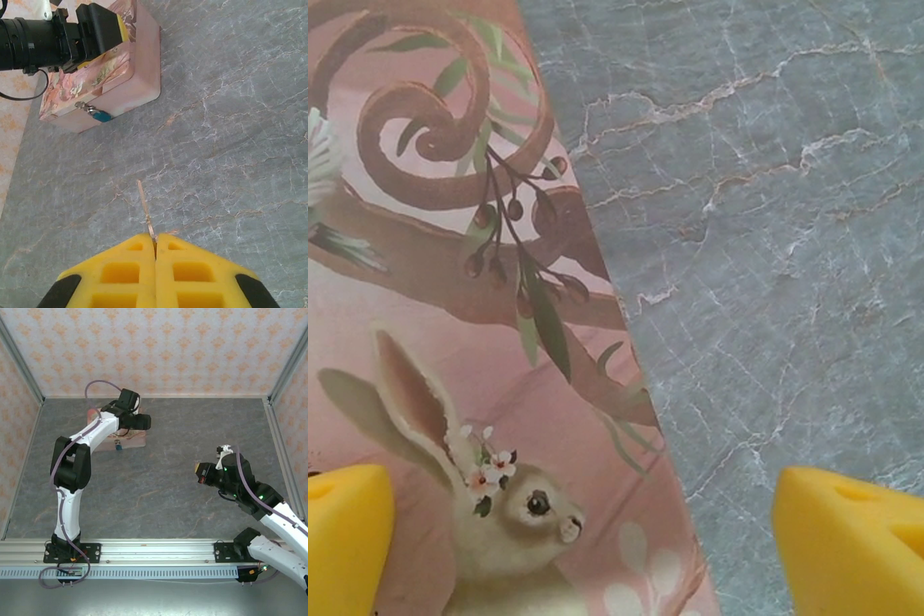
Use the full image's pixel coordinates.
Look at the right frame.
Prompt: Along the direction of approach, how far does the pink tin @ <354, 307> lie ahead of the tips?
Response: about 0.016 meters

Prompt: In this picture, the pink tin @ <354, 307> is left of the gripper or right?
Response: left

